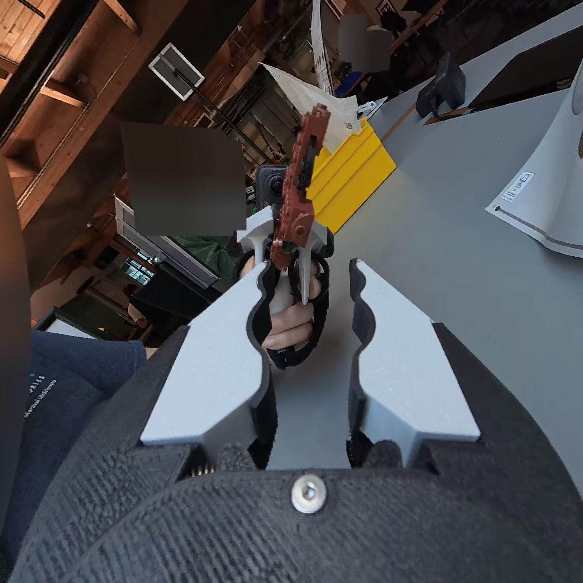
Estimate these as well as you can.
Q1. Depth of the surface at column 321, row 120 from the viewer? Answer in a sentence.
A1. The distance from the camera to the surface at column 321, row 120 is 5.2 in.

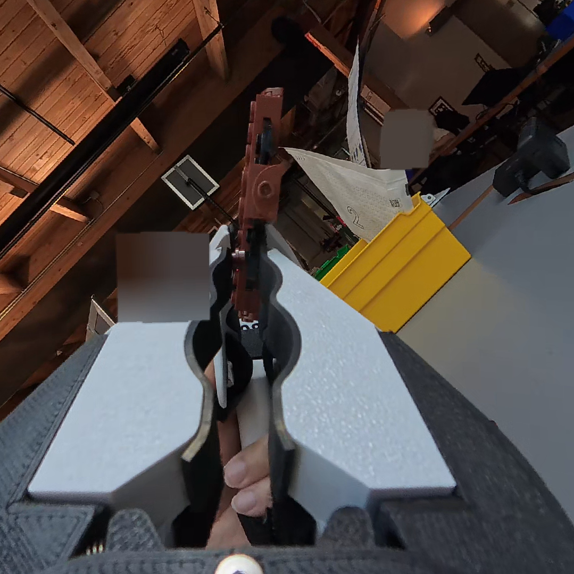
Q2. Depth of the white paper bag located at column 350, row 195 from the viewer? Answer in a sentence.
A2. The distance from the camera to the white paper bag located at column 350, row 195 is 24.1 in.

